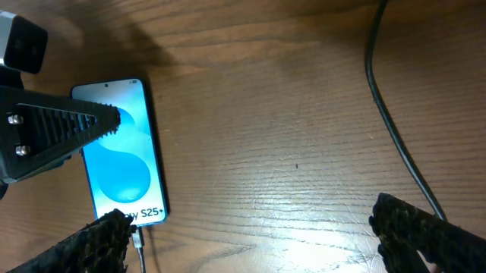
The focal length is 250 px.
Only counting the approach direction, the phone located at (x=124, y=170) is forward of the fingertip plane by 5.9 in.
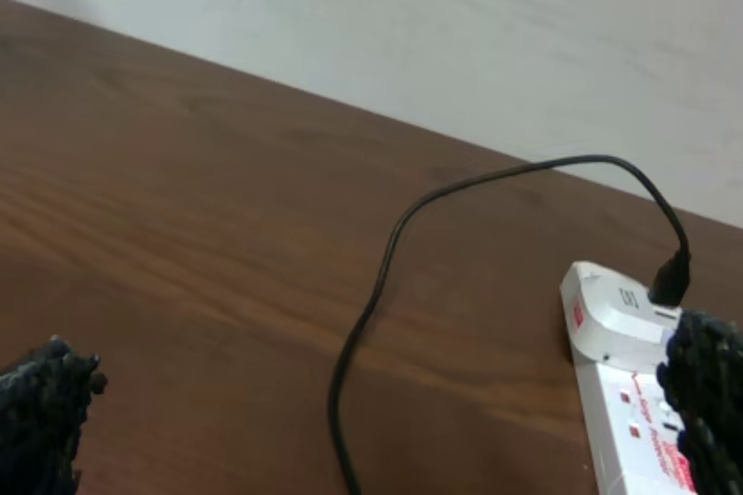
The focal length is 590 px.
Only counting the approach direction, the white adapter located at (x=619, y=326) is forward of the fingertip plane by 7.2 in.
